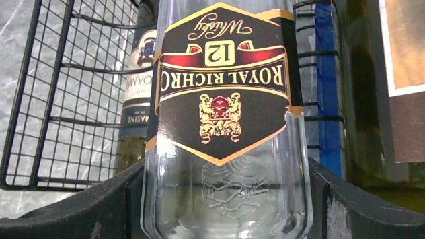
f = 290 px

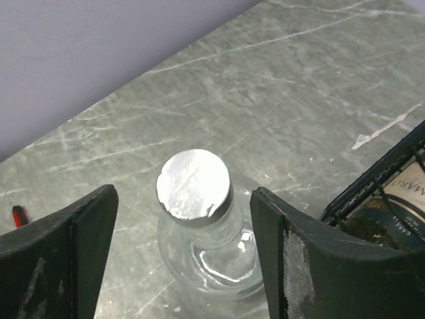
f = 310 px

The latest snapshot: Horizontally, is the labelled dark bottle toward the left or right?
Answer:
right
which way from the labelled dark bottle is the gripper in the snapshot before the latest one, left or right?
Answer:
right
